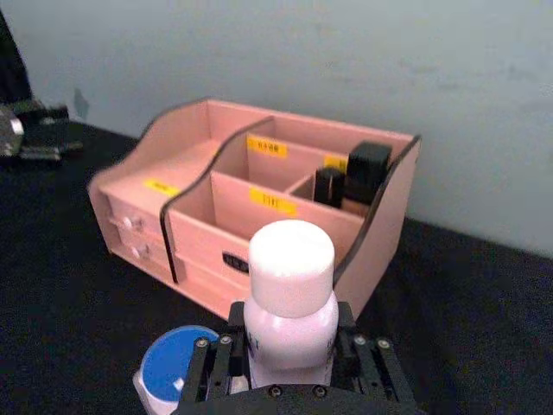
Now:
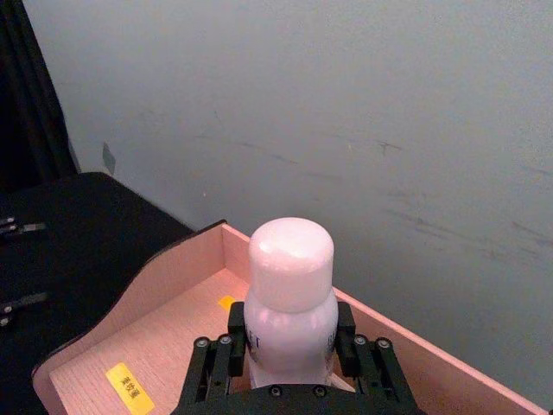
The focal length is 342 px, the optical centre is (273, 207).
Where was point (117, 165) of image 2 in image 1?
[90, 109]
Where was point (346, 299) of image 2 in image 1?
[300, 118]
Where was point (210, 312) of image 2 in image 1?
[205, 156]
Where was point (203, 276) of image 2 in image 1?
[195, 141]
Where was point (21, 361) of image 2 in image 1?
[52, 225]
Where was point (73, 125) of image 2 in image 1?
[39, 79]
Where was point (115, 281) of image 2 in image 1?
hidden
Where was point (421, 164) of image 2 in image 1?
[342, 35]
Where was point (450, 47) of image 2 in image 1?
out of view
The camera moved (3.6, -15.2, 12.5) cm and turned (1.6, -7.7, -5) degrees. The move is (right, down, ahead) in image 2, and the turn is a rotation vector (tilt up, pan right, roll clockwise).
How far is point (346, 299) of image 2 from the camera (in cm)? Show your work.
Match in image 1: (300, 118)
Lens distortion: small
Corrected for the turn = (300, 118) rotated by (-1.6, 7.7, 5) degrees = (354, 131)
Shift in y = 131 − 299 = -168 px
Pixels from centre = 131 − 207 = -76 px
Depth = (focal length × move down − pixels from centre × move ahead) / shift = (342 × (-15.2) − (-76) × 12.5) / (-168) = (-5198.4 − (-950)) / (-168) = -4248.4 / (-168) = 25.3 cm
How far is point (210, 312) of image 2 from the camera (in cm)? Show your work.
Match in image 1: (205, 156)
Lens distortion: small
Corrected for the turn = (205, 156) rotated by (-1.6, 7.7, 5) degrees = (256, 163)
Shift in y = 163 − 312 = -149 px
Pixels from centre = 163 − 207 = -44 px
Depth = (focal length × move down − pixels from centre × move ahead) / shift = (342 × (-15.2) − (-44) × 12.5) / (-149) = (-5198.4 − (-550)) / (-149) = -4648.4 / (-149) = 31.2 cm
